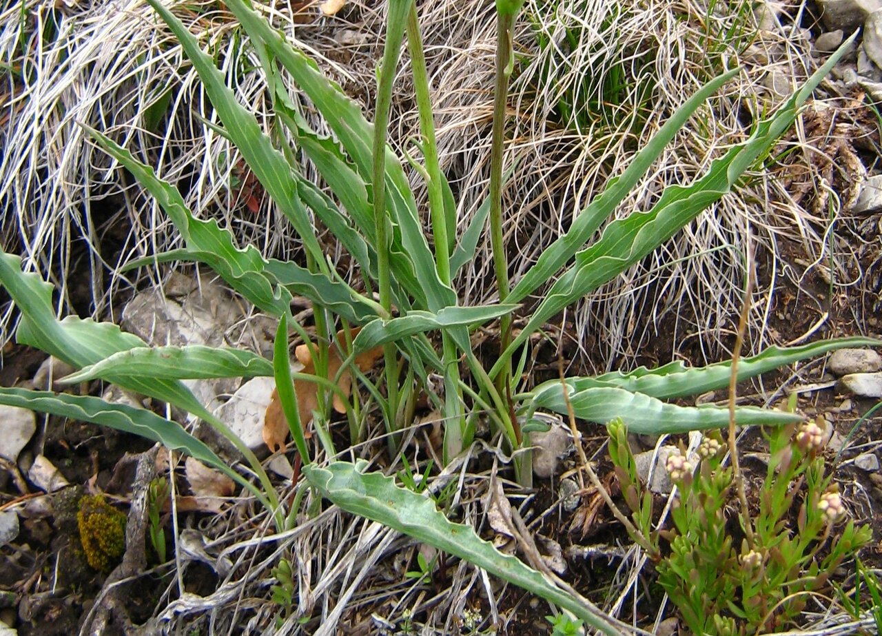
Query: What's the z-distance of the white rock at x=249, y=410 from the camera (centimetres)? Return JSON.
Result: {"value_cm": 47.3}
Query: For this image, determine the depth of the green stem at x=497, y=187. (Unit: centimetres) Return JSON.
Result: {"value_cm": 37.7}
Query: depth of the brown dried leaf at x=311, y=389
(Unit: centimetres) Return JSON.
Result: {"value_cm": 46.4}
Query: how far is it the point at x=172, y=293 to the wavy-edged leaf at x=660, y=216
(Unit: centimetres) Return JSON.
Result: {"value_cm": 25.0}
Query: Find which of the wavy-edged leaf at x=660, y=216 and the point at x=535, y=212 lies farther from the camera. Return JSON.
Result: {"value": "point at x=535, y=212"}
